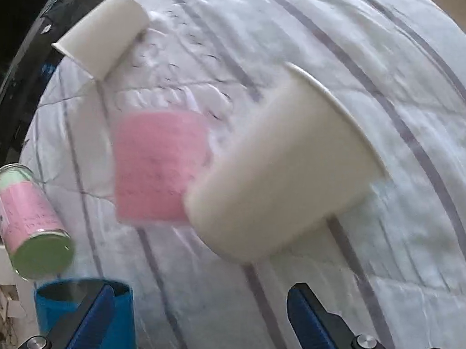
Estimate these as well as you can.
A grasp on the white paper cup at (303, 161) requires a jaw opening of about 59 mm.
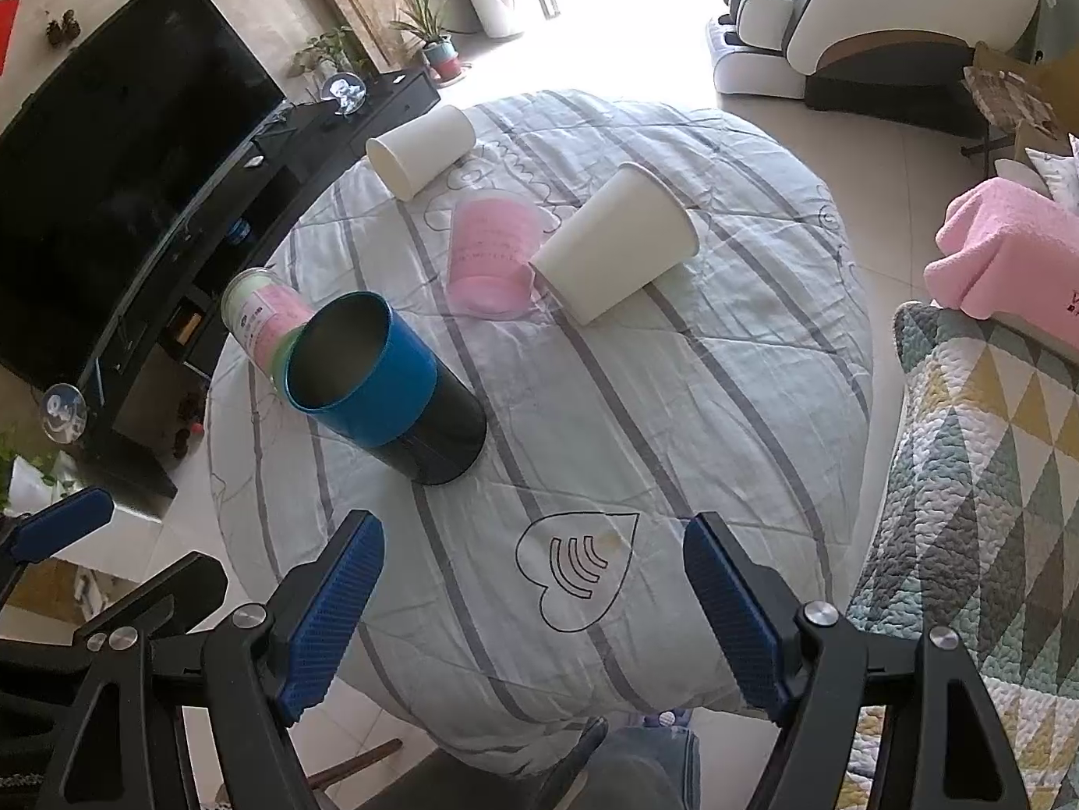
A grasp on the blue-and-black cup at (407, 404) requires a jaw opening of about 58 mm.
